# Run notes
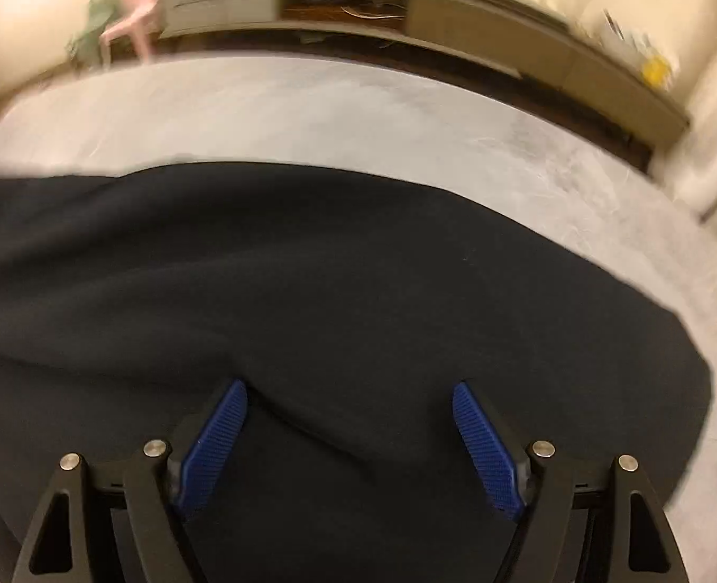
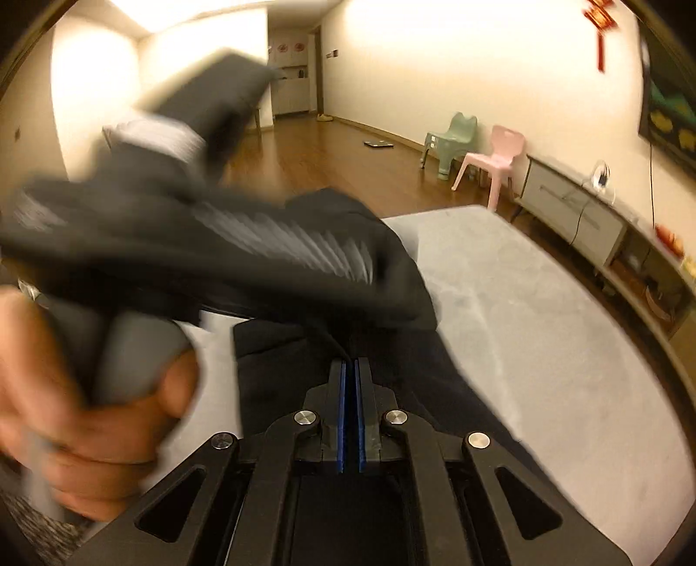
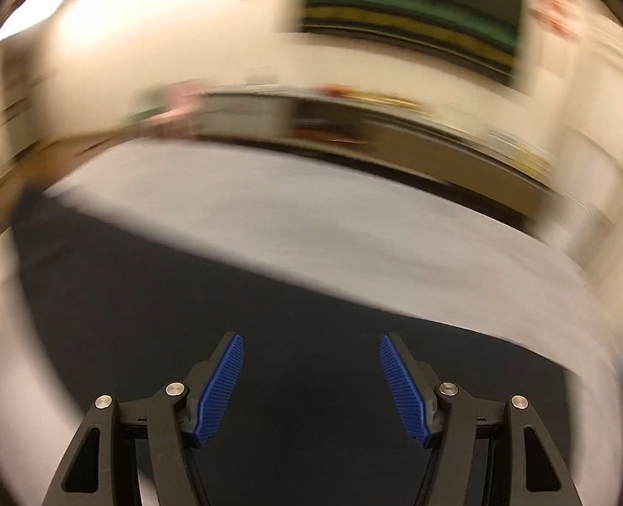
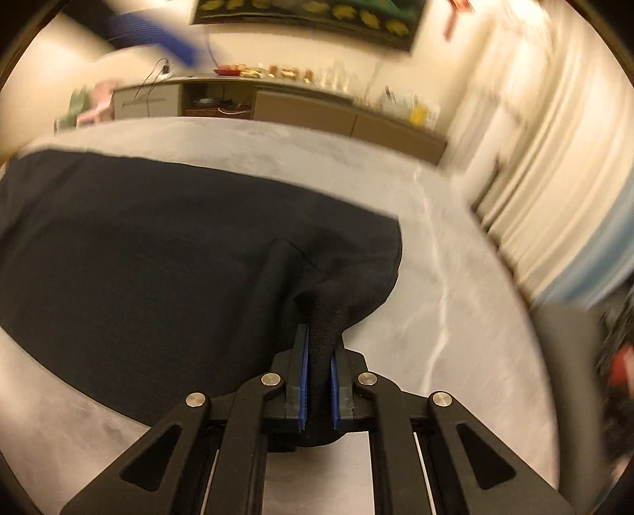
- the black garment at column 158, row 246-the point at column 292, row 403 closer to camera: point at column 292, row 403
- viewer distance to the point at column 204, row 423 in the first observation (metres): 0.08
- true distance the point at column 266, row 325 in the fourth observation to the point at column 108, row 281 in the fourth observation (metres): 0.11
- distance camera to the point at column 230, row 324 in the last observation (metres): 0.12
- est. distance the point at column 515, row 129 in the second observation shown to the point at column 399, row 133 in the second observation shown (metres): 1.55
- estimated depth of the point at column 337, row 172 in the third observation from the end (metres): 2.01
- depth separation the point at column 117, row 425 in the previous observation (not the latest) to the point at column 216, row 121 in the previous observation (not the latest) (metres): 1.56
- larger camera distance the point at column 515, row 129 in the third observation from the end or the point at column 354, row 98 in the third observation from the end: point at column 354, row 98 in the third observation from the end
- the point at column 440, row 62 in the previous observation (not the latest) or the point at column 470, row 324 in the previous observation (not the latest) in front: point at column 470, row 324 in the previous observation (not the latest)
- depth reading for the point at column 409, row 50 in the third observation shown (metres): 1.29
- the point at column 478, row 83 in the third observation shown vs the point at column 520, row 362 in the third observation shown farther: point at column 478, row 83 in the third observation shown
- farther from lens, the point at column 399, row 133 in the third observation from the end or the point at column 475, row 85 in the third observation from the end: point at column 399, row 133 in the third observation from the end
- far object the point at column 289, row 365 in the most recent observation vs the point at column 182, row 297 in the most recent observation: point at column 182, row 297 in the most recent observation
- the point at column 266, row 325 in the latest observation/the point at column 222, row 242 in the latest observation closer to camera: point at column 266, row 325 in the latest observation
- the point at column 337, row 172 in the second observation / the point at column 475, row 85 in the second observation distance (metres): 1.42
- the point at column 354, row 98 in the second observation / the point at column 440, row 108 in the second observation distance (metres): 1.74
